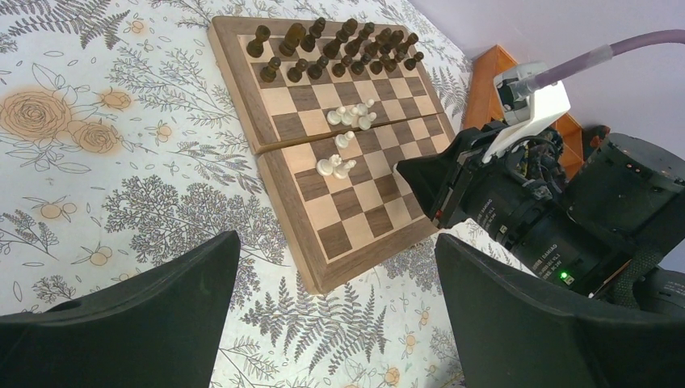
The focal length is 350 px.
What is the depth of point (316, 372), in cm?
32.1
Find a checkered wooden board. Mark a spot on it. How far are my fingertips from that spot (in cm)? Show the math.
Where the fingertips would meet: pixel (339, 241), depth ≈ 14.9 cm
Checkered wooden board: pixel (353, 220), depth ≈ 36.1 cm
Ahead = object depth - fingertip depth = 36.1 - 14.9 = 21.2 cm
Right of the fingertips ≈ 1.2 cm
Down from the fingertips ≈ 0.5 cm
Distance = √(ahead² + right² + down²) = √(21.2² + 1.2² + 0.5²) = 21.2 cm
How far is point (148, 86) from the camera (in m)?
0.315
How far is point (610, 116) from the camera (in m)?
0.654
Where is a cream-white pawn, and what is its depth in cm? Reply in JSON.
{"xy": [326, 165], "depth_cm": 35.5}
